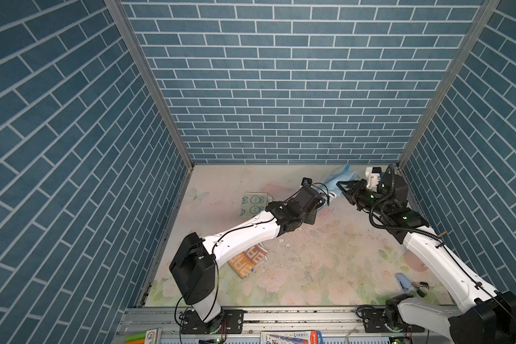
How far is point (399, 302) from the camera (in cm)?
64.8
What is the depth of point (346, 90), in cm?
94.6
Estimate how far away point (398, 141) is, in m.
1.159
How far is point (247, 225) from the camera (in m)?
0.517
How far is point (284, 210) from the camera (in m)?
0.581
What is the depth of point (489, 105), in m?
0.728
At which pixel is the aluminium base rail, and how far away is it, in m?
(434, 335), 0.728 m
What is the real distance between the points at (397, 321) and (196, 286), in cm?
59.9
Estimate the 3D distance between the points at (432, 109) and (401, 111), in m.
0.127
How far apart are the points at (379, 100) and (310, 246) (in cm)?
70.9
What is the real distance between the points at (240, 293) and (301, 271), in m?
0.240
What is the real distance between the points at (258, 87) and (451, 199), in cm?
91.6
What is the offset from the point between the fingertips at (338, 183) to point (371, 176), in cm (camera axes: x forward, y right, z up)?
-5.1, 9.4, 2.3
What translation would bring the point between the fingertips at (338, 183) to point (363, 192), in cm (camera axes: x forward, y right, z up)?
-9.5, 5.5, -2.7
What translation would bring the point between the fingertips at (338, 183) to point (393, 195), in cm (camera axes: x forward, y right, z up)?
-19.9, 9.7, -2.9
